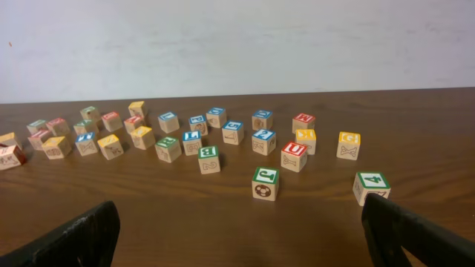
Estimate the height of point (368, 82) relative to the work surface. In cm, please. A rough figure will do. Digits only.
2
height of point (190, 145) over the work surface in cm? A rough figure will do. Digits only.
2
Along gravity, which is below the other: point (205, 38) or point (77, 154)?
point (77, 154)
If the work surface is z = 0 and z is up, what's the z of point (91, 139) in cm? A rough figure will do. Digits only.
3
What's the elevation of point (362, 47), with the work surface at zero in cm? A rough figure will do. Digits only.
11
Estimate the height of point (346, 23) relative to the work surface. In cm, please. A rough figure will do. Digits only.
16
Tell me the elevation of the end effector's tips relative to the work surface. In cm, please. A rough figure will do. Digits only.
17
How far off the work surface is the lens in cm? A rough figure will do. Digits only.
25
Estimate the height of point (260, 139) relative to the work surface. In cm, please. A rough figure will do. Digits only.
3
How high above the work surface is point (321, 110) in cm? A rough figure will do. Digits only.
0
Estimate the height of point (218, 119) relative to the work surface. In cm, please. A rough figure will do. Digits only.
2
